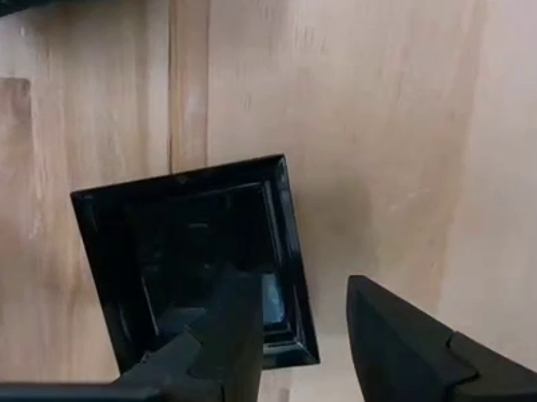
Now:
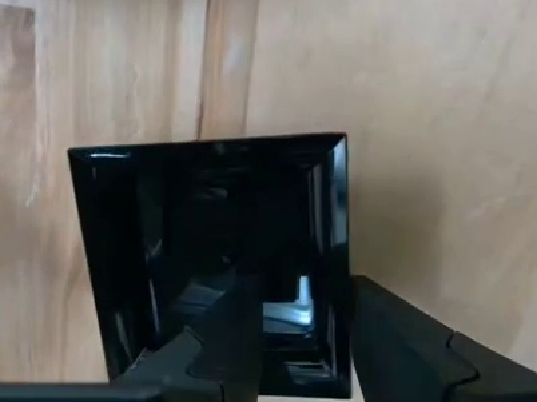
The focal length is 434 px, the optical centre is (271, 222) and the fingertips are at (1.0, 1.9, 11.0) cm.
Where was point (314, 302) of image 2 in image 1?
[281, 290]
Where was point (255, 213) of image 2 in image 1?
[221, 223]
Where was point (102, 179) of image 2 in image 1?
[97, 212]
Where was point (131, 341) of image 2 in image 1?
[130, 341]
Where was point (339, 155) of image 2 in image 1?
[282, 172]
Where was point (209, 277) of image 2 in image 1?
[195, 281]
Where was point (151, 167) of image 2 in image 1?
[136, 197]
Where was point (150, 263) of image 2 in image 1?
[145, 277]
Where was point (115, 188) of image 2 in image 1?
[107, 218]
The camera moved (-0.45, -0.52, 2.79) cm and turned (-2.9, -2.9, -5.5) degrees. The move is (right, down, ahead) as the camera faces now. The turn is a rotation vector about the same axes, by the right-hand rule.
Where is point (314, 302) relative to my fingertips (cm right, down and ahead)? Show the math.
Match in image 1: (281, 290)
Lens distortion: small
With the camera's turn undone = (281, 290) rotated by (2.9, 2.9, 5.5) degrees = (297, 269)
Disparity in y = 269 − 302 = -33 px
Pixels from centre = 269 − 222 = 47 px
Depth = (focal length × move down − pixels from centre × move ahead) / disparity = (434 × (-0.52) − 47 × 2.79) / (-33) = (-225.68 − 131.13) / (-33) = -356.81 / (-33) = 10.8 cm
Right of the camera = (x − centre x) × depth / focal length = (314 − 271) × 10.8 / 434 = 1.1 cm
Down from the camera = (y − centre y) × depth / focal length = (302 − 222) × 10.8 / 434 = 2.0 cm
Offset = (right, down, depth) − fingertips = (1.1, 2.0, 10.8) − (1.0, 1.9, 11.0) = (0.1, 0.1, -0.2) cm
Is that point where the fingertips would close? yes
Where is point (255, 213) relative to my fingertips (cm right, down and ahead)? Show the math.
Match in image 1: (221, 223)
Lens distortion: small
With the camera's turn undone = (221, 223) rotated by (2.9, 2.9, 5.5) degrees = (244, 197)
Disparity in y = 197 − 213 = -16 px
Pixels from centre = 197 − 222 = -25 px
Depth = (focal length × move down − pixels from centre × move ahead) / disparity = (434 × (-0.52) − (-25) × 2.79) / (-16) = (-225.68 − (-69.75)) / (-16) = -155.93 / (-16) = 9.7 cm
Right of the camera = (x − centre x) × depth / focal length = (255 − 271) × 9.7 / 434 = -0.4 cm
Down from the camera = (y − centre y) × depth / focal length = (213 − 222) × 9.7 / 434 = -0.2 cm
Offset = (right, down, depth) − fingertips = (-0.4, -0.2, 9.7) − (1.0, 1.9, 11.0) = (-1.4, -2.1, -1.3) cm
Is that point where the fingertips would close? no
